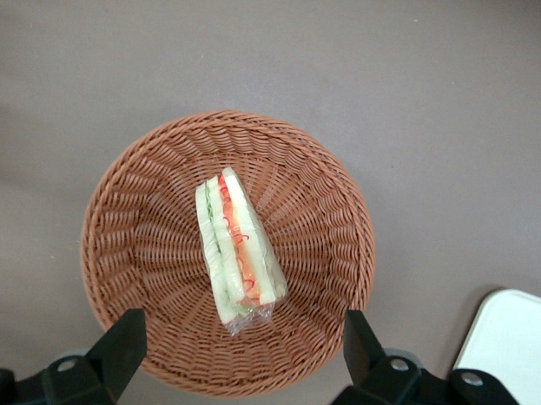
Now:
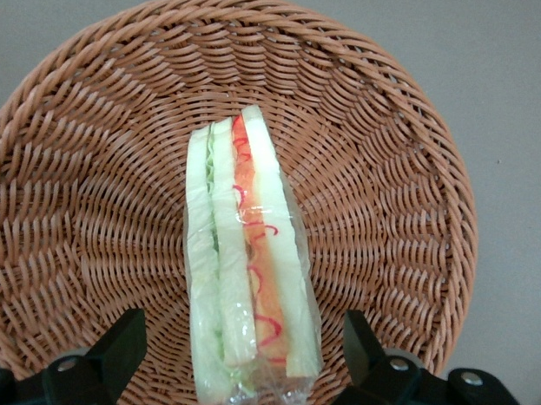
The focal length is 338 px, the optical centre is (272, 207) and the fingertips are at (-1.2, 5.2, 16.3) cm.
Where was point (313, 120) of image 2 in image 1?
[267, 165]
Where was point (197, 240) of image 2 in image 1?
[209, 249]
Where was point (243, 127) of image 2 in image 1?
[224, 181]
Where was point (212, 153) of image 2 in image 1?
[209, 200]
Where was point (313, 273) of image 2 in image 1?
[285, 258]
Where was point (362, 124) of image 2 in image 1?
[295, 164]
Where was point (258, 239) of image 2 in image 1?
[239, 243]
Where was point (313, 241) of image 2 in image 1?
[281, 238]
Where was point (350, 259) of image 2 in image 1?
[306, 246]
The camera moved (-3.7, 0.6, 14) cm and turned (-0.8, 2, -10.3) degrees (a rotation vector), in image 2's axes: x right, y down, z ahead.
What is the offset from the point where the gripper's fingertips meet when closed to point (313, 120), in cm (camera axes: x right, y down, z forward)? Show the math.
In image 1: (267, 165)
Lens distortion: small
Without the rotation = (267, 165) rotated by (0.8, -2, 10.3) degrees = (263, 159)
Disparity in x = 263 - 313 = -50 px
Pixels from centre = 263 - 272 = -9 px
Depth = (focal length * move right - pixels from centre * move ahead) / disparity = (338 * (-3.7) - (-9) * 14) / (-50) = (-1250.6 - (-126)) / (-50) = -1124.6 / (-50) = 22.5 cm
Right of the camera = (x - centre x) * depth / focal length = (313 - 272) * 22.5 / 338 = 2.7 cm
Down from the camera = (y - centre y) * depth / focal length = (120 - 207) * 22.5 / 338 = -5.8 cm
Offset = (right, down, depth) - fingertips = (2.7, -5.8, 22.5) - (-1.2, 5.2, 16.3) = (3.9, -11.0, 6.2) cm
Between the fingers? no
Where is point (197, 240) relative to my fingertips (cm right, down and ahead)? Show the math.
In image 1: (209, 249)
Lens distortion: small
Without the rotation = (209, 249) rotated by (0.8, -2, 10.3) degrees = (191, 231)
Disparity in y = 231 - 240 = -9 px, too small to triangulate
Depth: about 15.1 cm
Right of the camera = (x - centre x) * depth / focal length = (197 - 272) * 15.1 / 338 = -3.4 cm
Down from the camera = (y - centre y) * depth / focal length = (240 - 207) * 15.1 / 338 = 1.5 cm
Offset = (right, down, depth) - fingertips = (-3.4, 1.5, 15.1) - (-1.2, 5.2, 16.3) = (-2.2, -3.7, -1.2) cm
Between the fingers? no
